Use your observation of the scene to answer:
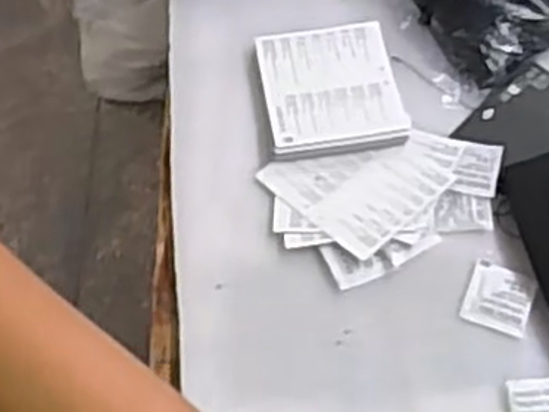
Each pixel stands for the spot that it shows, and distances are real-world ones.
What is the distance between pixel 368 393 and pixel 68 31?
3.918 ft

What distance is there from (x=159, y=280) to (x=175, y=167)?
0.264 feet

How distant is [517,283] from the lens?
610 millimetres

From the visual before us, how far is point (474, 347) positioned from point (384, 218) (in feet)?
0.318

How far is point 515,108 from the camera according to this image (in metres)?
0.681

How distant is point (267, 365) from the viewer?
586 mm

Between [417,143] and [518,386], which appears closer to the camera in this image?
[518,386]

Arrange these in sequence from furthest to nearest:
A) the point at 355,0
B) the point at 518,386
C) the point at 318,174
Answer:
the point at 355,0
the point at 318,174
the point at 518,386

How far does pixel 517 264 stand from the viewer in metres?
0.620

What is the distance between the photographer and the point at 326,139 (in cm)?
65.6

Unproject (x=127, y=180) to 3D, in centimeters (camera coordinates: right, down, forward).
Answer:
(-22.4, -4.0, 151.8)

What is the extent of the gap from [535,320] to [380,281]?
9.5 cm

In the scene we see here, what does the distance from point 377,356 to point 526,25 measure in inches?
10.25

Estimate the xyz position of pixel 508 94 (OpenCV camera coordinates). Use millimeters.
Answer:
(162, -77, 686)

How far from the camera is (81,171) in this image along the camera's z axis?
158.1cm

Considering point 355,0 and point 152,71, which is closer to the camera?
point 355,0

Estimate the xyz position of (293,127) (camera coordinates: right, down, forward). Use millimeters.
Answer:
(13, -53, 663)

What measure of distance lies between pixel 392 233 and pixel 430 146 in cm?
7.6

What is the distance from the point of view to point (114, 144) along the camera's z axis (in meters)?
1.568

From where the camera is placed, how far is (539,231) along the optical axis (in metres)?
0.623

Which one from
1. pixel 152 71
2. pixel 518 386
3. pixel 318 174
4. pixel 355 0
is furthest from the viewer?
pixel 152 71

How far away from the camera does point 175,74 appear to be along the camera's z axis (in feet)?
2.324

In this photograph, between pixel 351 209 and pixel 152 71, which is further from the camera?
pixel 152 71
